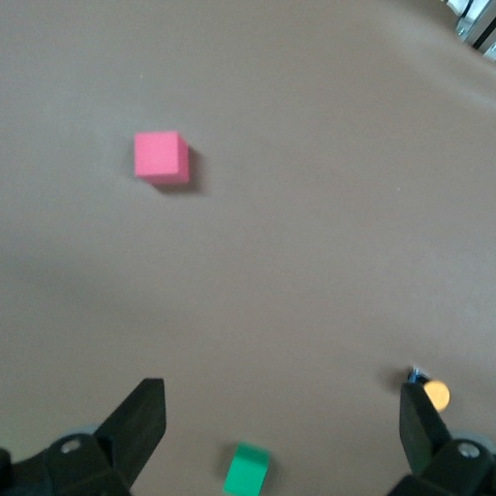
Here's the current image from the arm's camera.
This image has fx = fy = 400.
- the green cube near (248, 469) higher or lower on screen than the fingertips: lower
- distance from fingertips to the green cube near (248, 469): 45 centimeters
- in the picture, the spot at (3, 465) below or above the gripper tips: below
